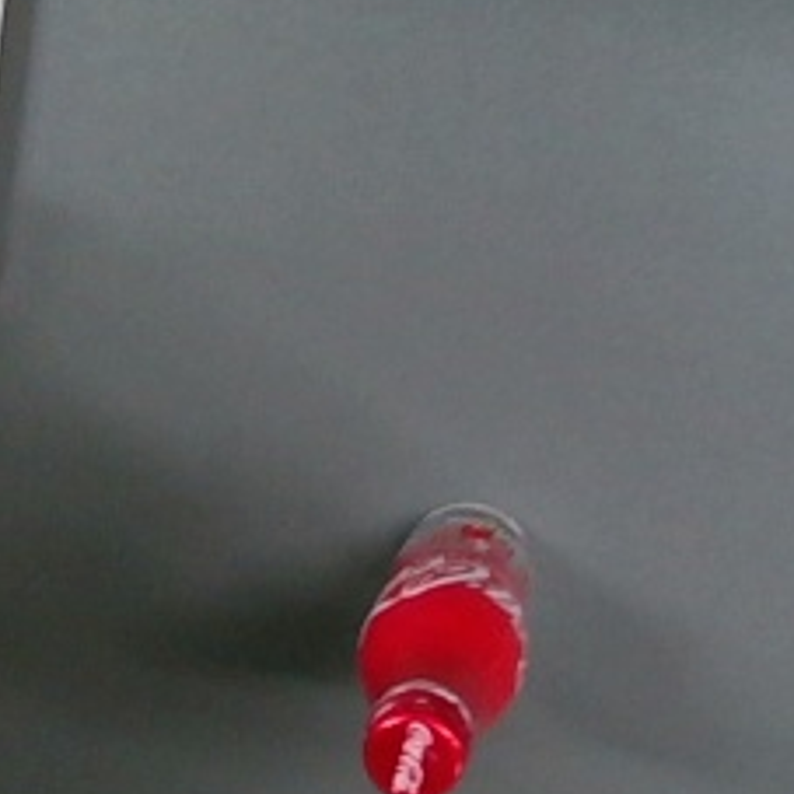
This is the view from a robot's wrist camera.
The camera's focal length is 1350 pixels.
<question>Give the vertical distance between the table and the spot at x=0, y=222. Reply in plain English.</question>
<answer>It's 0 mm up.</answer>
